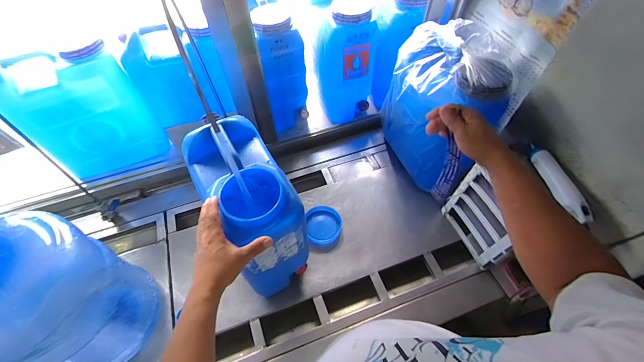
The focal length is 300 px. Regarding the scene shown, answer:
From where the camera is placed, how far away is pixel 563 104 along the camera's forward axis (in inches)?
25.51

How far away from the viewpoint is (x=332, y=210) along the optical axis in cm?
91.7

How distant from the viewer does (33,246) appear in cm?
50.7

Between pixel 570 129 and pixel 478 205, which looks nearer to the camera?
pixel 570 129

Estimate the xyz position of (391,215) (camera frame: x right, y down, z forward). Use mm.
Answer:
(215, 109, 937)

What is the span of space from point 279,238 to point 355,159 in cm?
56.0

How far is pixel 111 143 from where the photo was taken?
931 millimetres

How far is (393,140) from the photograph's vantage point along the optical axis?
0.99m

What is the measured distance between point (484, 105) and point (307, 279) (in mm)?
617

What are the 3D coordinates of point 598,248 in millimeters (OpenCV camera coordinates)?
(356, 86, 387)

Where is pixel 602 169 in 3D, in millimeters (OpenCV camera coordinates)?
(577, -24, 619)

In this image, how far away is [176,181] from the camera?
1.02m

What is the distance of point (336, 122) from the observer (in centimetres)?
114.7

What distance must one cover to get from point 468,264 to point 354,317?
1.196 ft

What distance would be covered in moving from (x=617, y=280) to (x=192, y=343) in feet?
1.67

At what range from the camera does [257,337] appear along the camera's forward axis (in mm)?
755

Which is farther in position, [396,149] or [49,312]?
[396,149]

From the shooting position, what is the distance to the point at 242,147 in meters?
0.65

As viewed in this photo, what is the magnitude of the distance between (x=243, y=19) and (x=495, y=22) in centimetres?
64.1

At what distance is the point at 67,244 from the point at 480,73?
887 millimetres

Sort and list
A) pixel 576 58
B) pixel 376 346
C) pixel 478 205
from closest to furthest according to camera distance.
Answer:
pixel 376 346 < pixel 576 58 < pixel 478 205

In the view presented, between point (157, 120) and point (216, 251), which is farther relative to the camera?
point (157, 120)

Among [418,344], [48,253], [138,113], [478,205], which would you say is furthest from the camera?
[138,113]
